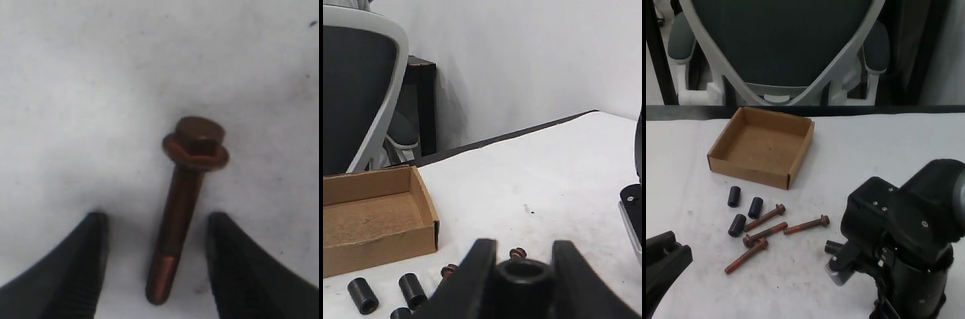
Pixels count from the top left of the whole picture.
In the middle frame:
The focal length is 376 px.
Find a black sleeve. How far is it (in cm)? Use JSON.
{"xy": [522, 293], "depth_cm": 10.0}
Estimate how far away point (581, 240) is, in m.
0.458
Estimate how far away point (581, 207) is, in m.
0.530
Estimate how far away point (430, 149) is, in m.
1.703
